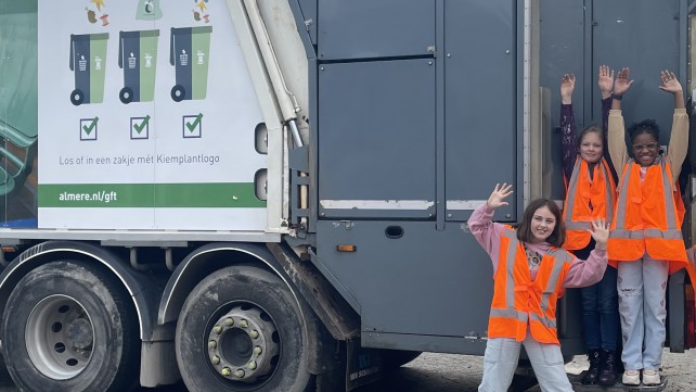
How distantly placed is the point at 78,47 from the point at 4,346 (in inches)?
79.2

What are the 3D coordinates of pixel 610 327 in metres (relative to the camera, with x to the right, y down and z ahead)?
(1.37, 0.69, 5.19)

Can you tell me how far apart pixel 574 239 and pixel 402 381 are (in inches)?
101

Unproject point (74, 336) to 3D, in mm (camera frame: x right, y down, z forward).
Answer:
(-1736, 893, 6656)

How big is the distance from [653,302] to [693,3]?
153 cm

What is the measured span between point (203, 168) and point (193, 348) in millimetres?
1077

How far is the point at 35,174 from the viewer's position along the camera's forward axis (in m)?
6.65

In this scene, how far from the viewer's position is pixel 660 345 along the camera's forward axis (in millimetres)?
5025

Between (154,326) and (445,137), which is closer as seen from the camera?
(445,137)

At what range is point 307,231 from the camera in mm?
5754

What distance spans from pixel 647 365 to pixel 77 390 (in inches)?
141

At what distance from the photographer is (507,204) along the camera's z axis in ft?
17.1

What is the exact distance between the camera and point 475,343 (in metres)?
5.31

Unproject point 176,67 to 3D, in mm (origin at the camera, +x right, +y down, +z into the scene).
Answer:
(-1016, -761, 6178)

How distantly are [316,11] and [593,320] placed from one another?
2.28 metres

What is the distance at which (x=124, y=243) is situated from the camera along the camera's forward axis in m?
6.32

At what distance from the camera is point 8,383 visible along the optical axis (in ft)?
25.5

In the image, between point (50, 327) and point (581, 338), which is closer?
point (581, 338)

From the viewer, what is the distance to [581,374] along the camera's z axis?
17.3ft

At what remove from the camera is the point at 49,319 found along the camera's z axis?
6.80 m

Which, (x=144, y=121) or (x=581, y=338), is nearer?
(x=581, y=338)
